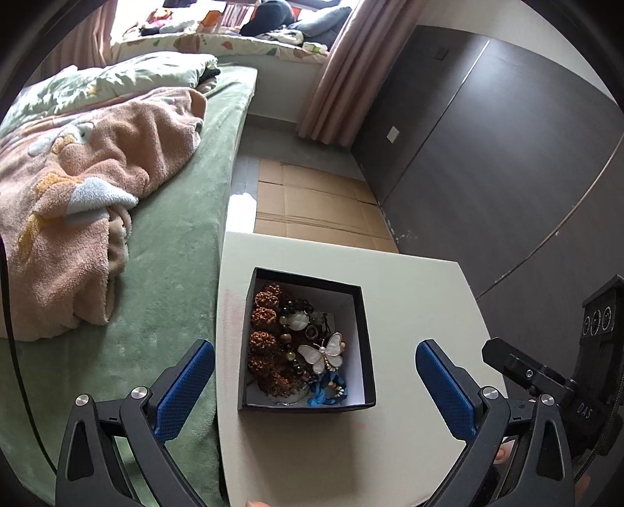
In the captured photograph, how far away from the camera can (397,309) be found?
31.0 centimetres

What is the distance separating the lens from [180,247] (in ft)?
0.807

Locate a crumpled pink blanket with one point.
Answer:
(78,202)

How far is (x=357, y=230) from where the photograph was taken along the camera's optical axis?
1.099 metres

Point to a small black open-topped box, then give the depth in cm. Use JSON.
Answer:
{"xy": [367, 347], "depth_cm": 19.4}

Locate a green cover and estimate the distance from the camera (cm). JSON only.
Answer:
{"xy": [176, 253], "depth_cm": 24.0}

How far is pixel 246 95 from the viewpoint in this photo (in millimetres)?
672

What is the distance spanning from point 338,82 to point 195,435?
159.9 cm

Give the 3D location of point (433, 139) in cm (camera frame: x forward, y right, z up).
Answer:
(88.6, 55.3, 61.1)

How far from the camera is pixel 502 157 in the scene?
0.572 metres

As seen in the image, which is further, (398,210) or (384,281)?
(398,210)

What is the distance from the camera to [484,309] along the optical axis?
0.655 m

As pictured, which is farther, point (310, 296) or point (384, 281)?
point (384, 281)

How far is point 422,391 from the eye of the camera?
247mm

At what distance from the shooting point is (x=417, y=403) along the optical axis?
23.5 centimetres

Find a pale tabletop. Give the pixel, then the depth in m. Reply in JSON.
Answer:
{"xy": [421, 288], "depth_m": 0.349}

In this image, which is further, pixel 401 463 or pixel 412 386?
pixel 412 386

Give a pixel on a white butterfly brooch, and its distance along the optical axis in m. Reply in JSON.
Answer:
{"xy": [324, 353], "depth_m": 0.204}

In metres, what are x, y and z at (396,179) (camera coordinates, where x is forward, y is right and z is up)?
(1.156, 0.436, 0.484)

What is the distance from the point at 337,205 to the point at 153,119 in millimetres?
984

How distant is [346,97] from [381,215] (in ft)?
2.581

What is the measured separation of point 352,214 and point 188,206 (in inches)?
38.38
